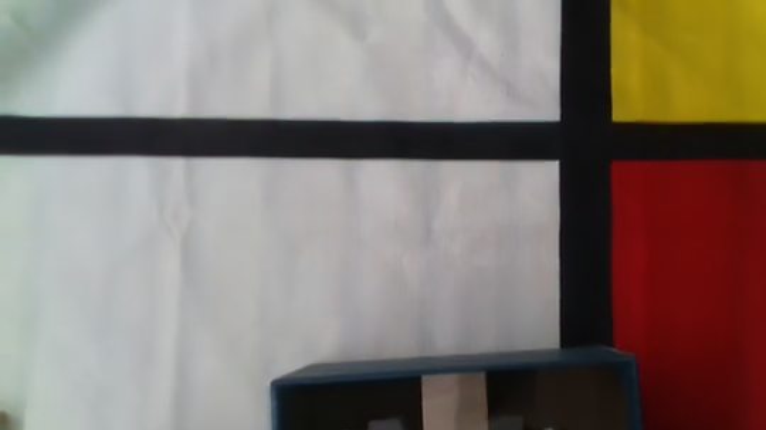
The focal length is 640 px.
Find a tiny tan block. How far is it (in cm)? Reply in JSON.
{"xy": [456, 403], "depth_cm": 29.1}
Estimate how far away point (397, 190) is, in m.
0.33
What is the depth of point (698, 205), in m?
0.33
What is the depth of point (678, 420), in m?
0.32
